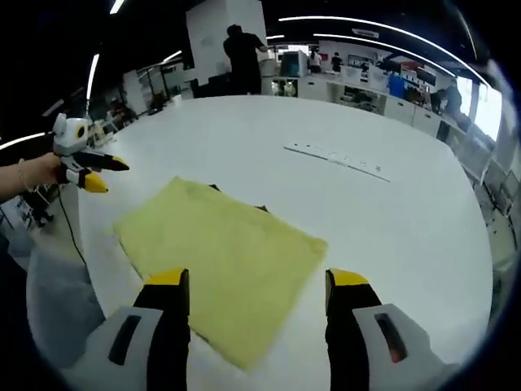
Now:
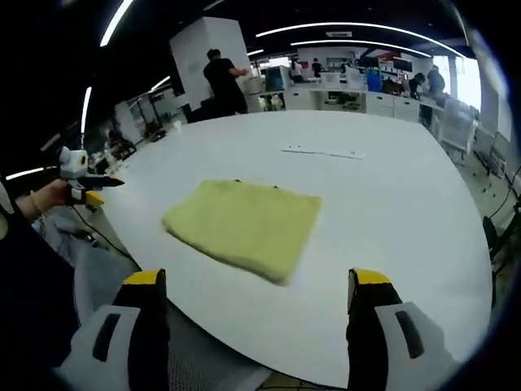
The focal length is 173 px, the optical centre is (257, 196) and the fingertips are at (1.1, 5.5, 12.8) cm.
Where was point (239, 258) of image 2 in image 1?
[197, 317]
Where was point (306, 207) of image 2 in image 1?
[301, 255]
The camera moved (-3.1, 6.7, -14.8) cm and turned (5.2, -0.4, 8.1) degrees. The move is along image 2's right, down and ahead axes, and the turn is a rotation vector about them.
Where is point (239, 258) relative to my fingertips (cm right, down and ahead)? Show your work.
Same point in image 1: (197, 317)
Lens distortion: too large to triangulate
Depth ≈ 30.4 cm
Right of the camera ≈ -3.3 cm
Down from the camera ≈ 11.5 cm
From the fingertips = (right, down, depth) - fingertips = (-3.3, 11.5, 30.4) - (1.1, 5.5, 12.8) = (-4.4, 6.0, 17.6) cm
Between the fingers? no
